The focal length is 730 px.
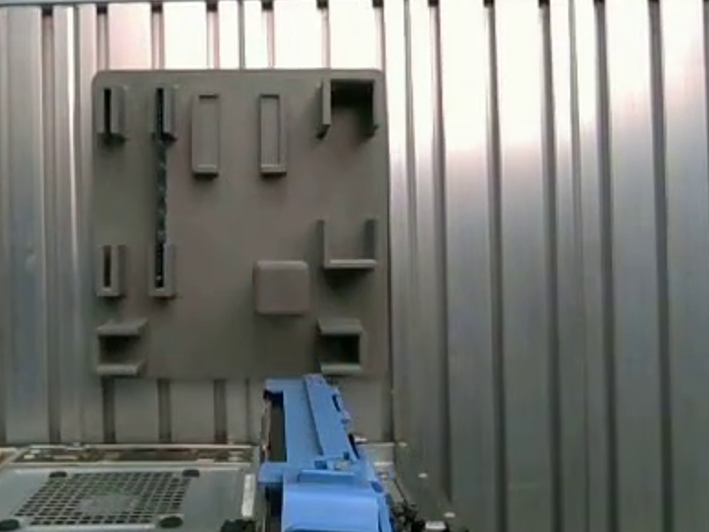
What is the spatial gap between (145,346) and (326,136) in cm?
19.3

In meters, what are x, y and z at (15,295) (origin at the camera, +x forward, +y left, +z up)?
(0.491, 0.241, -0.021)

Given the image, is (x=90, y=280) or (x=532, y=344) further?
(x=532, y=344)

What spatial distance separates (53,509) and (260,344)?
0.18m

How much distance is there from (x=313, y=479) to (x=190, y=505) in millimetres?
264

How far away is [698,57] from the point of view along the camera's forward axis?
0.54m

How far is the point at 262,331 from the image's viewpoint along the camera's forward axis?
1.655ft

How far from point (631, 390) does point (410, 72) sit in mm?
277

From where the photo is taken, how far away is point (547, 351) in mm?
534

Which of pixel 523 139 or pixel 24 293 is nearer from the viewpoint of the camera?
pixel 24 293

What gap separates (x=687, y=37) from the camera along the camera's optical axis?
21.34 inches

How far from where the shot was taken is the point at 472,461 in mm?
530

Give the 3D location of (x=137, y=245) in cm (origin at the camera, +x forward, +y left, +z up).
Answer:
(49.2, 15.1, 1.4)

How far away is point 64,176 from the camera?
0.49 meters

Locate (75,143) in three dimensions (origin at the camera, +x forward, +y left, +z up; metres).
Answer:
(0.494, 0.198, 0.087)

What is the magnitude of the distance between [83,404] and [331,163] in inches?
9.64

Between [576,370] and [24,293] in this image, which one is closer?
[24,293]

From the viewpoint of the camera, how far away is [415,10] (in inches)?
20.51

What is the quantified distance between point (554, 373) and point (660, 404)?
0.08 metres

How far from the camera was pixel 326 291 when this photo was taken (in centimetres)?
51.0

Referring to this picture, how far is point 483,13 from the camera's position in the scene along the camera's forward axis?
1.736 feet
